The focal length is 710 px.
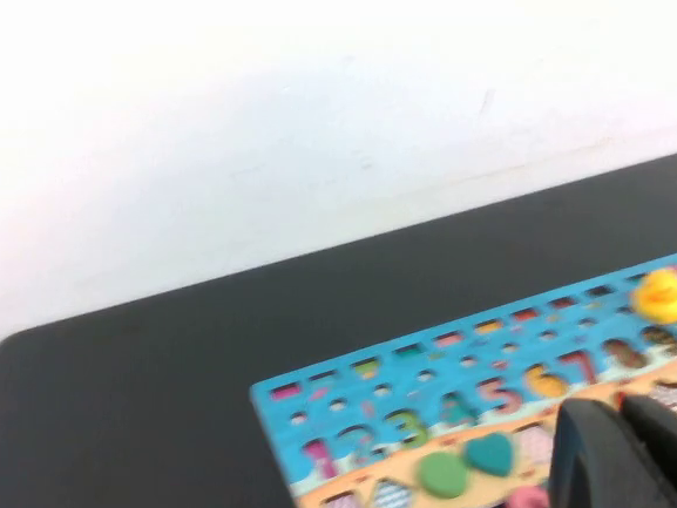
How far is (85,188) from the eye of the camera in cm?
53.3

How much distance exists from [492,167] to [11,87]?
0.405 metres

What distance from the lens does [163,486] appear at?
0.432m

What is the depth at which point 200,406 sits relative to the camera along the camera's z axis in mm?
488

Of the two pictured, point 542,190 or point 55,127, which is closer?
point 55,127

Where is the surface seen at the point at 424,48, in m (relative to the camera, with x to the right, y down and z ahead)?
(0.068, -0.163, 0.573)

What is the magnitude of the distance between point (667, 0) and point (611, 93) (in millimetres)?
88

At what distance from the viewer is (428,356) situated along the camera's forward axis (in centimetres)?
49.9

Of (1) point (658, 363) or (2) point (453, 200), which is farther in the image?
(2) point (453, 200)

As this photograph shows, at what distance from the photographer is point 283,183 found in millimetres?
593

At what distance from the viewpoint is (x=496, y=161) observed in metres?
0.662

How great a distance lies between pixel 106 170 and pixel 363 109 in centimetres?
20.6

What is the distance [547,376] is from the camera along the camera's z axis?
474 mm

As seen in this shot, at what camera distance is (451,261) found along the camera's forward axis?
610mm

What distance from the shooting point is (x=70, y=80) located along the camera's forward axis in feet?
1.597

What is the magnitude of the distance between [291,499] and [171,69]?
30.2 cm

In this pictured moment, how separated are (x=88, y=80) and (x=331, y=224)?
23.5cm

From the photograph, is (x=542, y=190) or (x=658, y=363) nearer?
(x=658, y=363)

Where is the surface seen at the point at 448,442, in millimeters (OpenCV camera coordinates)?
(67, 114, 431)

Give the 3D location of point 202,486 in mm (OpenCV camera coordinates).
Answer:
(-82, 140, 429)

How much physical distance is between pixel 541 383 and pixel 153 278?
321mm
